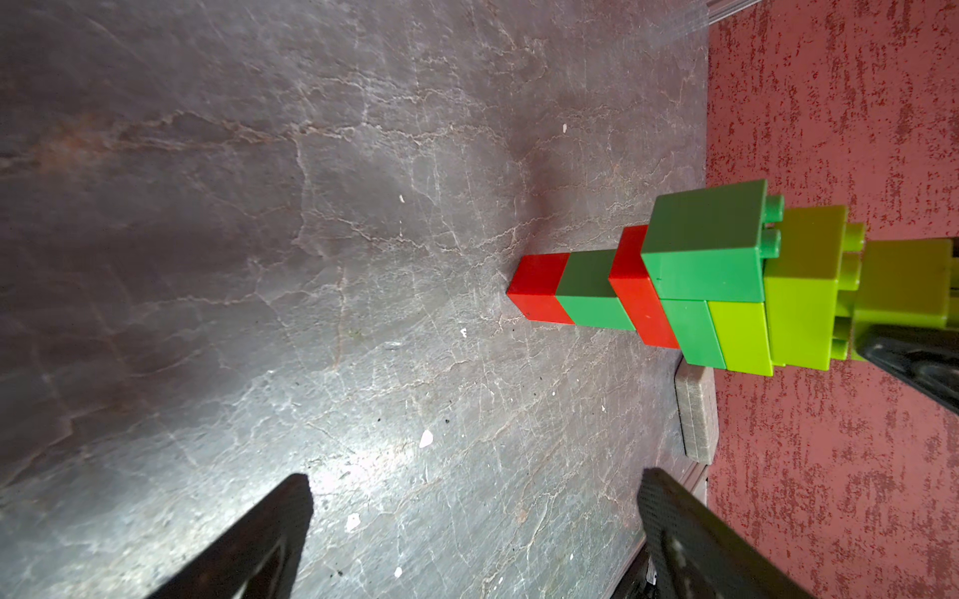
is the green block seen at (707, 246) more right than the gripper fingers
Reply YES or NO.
YES
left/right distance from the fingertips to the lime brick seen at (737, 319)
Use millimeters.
114mm to the right
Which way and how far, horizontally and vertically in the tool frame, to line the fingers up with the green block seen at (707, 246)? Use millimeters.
87mm to the right; 47mm up
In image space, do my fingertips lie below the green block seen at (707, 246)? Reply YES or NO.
YES
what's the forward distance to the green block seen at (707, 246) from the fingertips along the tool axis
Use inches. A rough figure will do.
2in
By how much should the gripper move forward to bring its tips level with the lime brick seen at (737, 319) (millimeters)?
64mm
